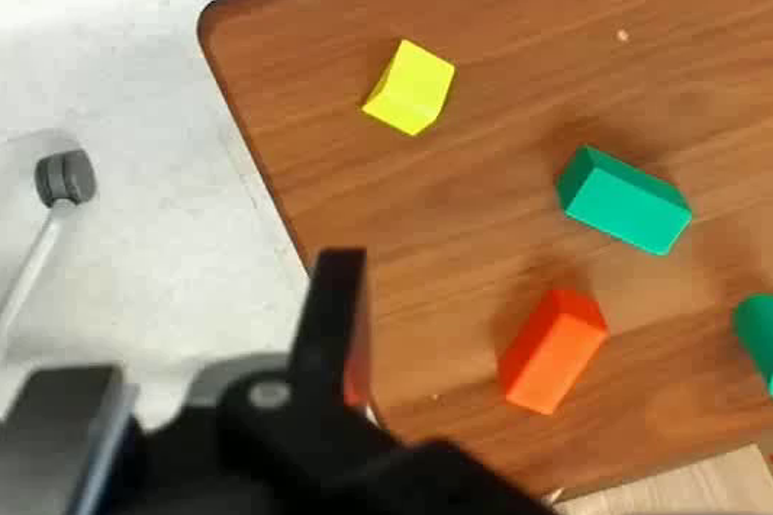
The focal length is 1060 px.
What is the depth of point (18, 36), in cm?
126.1
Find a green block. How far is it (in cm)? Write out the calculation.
Location: (628, 203)
Endpoints: (563, 173), (682, 229)
Apparent size = √((682 − 563)² + (229 − 173)²) = 132 px
True size ≈ 6.8 cm
Distance = focal length × true size / apparent size = 1060 × 6.8 / 132 = 54.6 cm
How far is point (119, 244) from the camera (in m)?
1.398
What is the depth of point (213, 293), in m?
1.452
